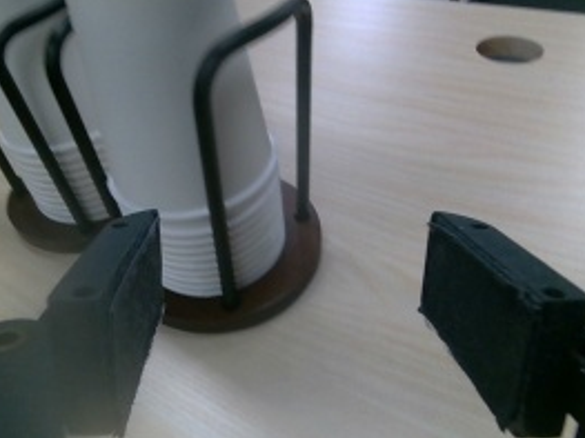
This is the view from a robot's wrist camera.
Question: Pick the nearer of point (81, 230) and point (107, 359).
Answer: Depth-wise, of point (81, 230) and point (107, 359), the nearer is point (107, 359).

Question: Report the depth value at point (279, 241).
Answer: Measured from the camera, point (279, 241) is 23.5 cm away.

Question: What depth would a depth sensor at the camera report for point (539, 70)?
Answer: In camera coordinates, point (539, 70) has a depth of 37.9 cm.

Question: Can you tell if point (410, 10) is closer to the camera than point (190, 98)?
Answer: nope

